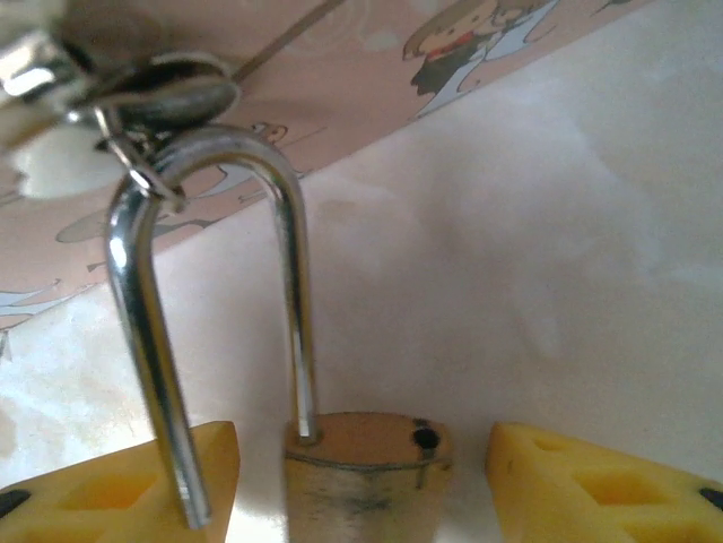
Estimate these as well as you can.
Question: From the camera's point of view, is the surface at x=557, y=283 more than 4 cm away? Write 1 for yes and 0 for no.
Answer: 1

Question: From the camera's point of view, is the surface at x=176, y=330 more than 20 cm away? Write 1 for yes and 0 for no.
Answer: 0

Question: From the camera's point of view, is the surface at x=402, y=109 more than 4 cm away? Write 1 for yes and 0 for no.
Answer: 1

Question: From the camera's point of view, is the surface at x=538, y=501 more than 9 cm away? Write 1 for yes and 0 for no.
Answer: 0

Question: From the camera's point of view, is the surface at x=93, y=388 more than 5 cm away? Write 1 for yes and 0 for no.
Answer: 1

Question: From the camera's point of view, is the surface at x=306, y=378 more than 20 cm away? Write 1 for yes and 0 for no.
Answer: 0

